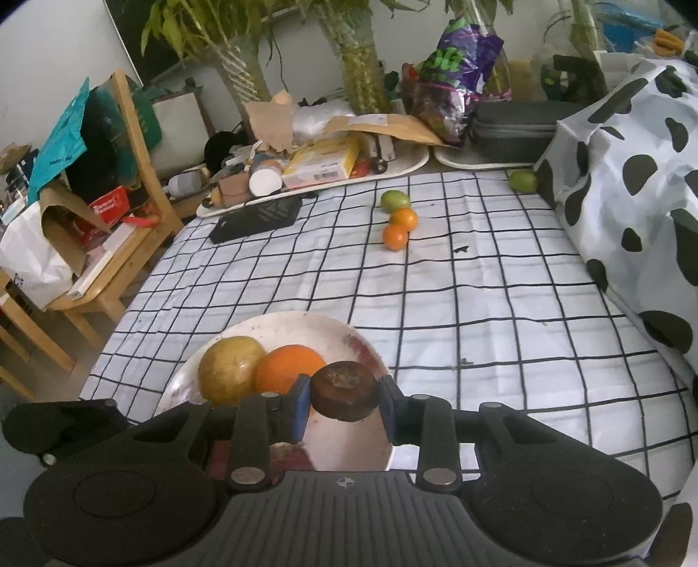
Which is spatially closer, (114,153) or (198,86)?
(114,153)

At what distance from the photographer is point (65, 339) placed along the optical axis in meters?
1.204

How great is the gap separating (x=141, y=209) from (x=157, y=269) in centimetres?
50.7

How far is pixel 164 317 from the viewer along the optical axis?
1.279ft

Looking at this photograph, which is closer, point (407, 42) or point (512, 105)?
point (512, 105)

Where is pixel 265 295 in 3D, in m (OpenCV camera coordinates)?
(-0.088, -0.010, 0.357)

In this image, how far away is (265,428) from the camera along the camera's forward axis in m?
0.075

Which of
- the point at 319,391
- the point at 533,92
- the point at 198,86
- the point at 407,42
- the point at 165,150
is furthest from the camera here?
the point at 198,86

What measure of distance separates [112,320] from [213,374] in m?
0.689

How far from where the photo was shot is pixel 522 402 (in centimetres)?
19.2

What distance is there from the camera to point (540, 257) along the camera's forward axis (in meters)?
0.275

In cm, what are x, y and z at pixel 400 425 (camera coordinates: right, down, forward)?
(1.7, 3.7, 9.4)

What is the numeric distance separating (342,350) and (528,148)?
1.145 ft

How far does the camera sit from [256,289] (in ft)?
1.208

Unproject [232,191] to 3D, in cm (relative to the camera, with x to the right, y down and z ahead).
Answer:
(-18.8, -18.9, 50.5)

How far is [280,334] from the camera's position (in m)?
0.277

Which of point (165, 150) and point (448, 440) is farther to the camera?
point (165, 150)

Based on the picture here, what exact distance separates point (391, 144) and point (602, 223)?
34.7cm

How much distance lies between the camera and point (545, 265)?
0.266 metres

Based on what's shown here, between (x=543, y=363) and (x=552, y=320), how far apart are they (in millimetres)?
43

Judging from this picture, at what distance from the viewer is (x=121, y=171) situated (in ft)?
2.584

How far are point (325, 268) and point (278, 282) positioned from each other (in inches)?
2.25

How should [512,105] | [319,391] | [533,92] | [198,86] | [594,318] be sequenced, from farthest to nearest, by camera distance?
[198,86] → [533,92] → [512,105] → [594,318] → [319,391]
